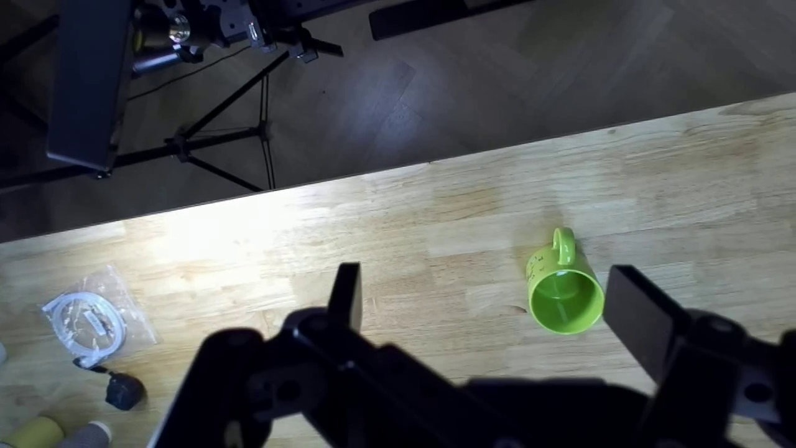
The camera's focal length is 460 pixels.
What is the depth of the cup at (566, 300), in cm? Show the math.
Physical size ~ 11.8 cm
Opposite edges: (539, 249), (582, 331)
Apparent size = sqrt((582 - 539)**2 + (331 - 249)**2) = 93 px
Distance = focal length * physical size / apparent size = 460 * 11.8 / 93 = 58.4 cm
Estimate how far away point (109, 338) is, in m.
0.836
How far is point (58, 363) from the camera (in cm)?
89.3
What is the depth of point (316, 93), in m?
1.379
